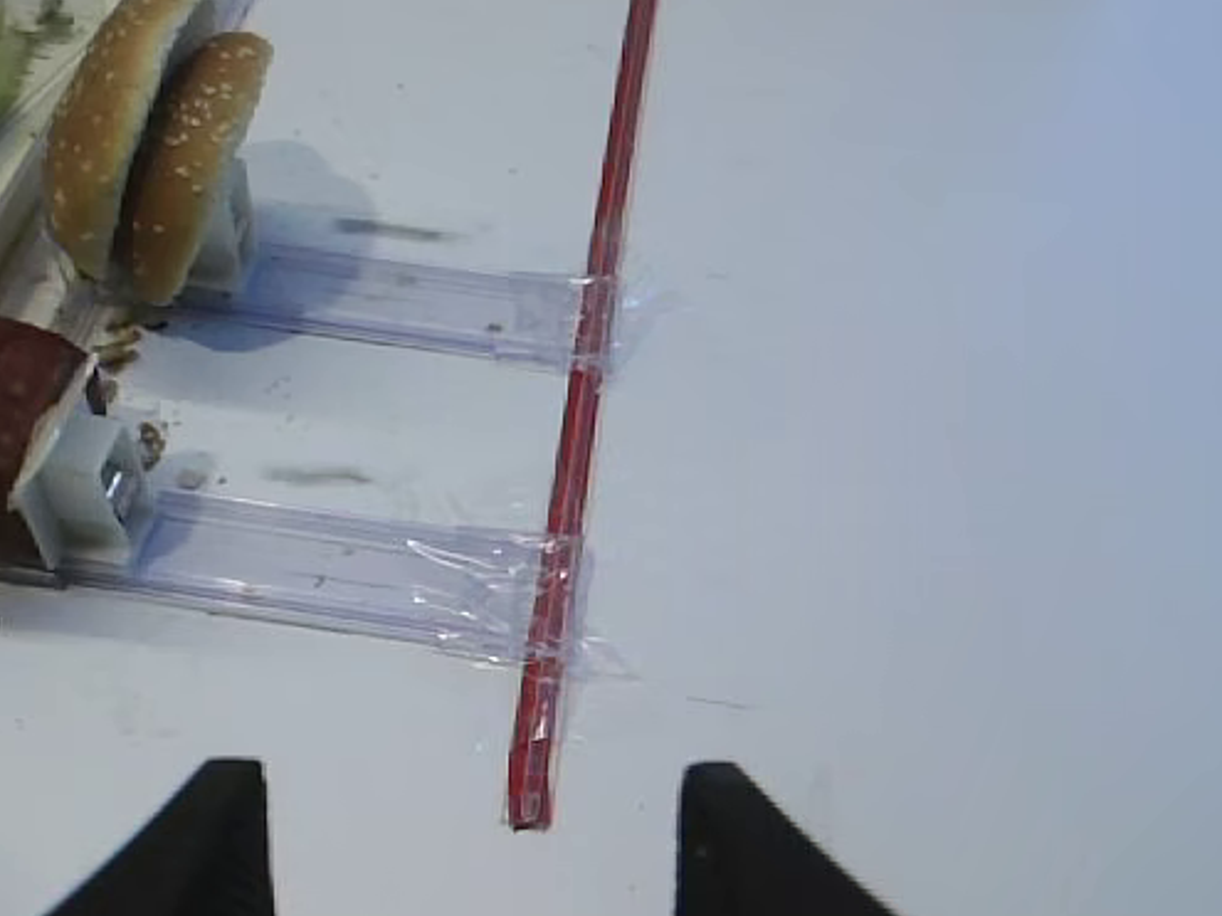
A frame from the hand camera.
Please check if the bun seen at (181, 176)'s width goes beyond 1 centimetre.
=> Yes.
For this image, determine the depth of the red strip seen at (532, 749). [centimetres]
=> 31.0 centimetres.
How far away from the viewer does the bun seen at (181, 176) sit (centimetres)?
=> 32.6 centimetres.
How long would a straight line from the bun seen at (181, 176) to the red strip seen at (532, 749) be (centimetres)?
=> 17.9 centimetres.
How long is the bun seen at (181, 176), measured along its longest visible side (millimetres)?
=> 79 millimetres.
